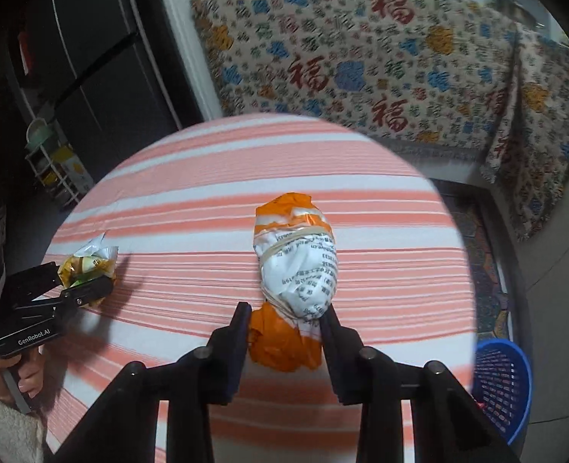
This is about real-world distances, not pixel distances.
Operator: How far is point (279,148) away from point (399,342)?
Robot: 293 mm
Operator: how far apart point (98,350) and point (171,65)
Robot: 736 mm
Operator: If I'm looking through this camera, how far away is point (279,148)?
Robot: 333 mm
Operator: What is the distance between the camera and point (214,74)?
Robot: 593 mm
Operator: How far back from the lens is point (166,334)?
Robot: 177 mm
